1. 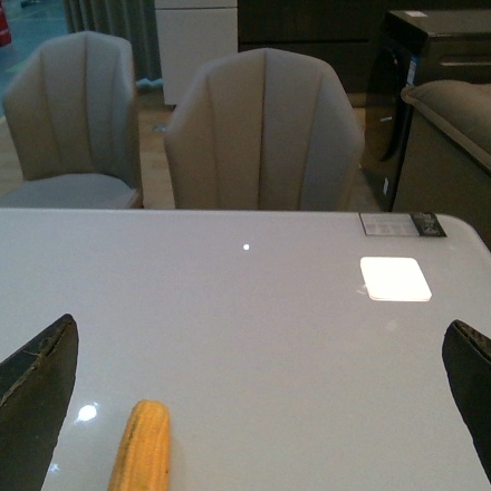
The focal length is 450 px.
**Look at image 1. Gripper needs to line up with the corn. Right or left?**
left

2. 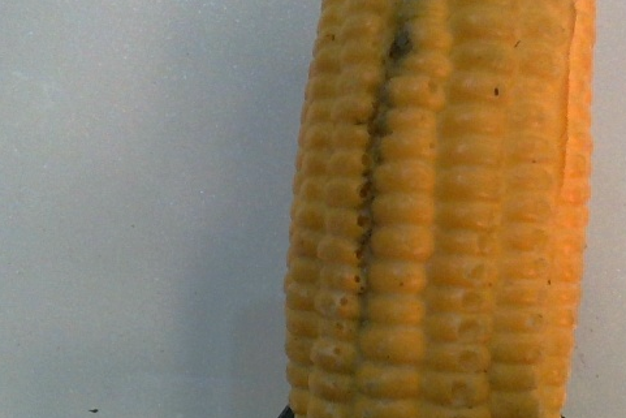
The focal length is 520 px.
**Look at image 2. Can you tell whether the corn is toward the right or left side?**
right

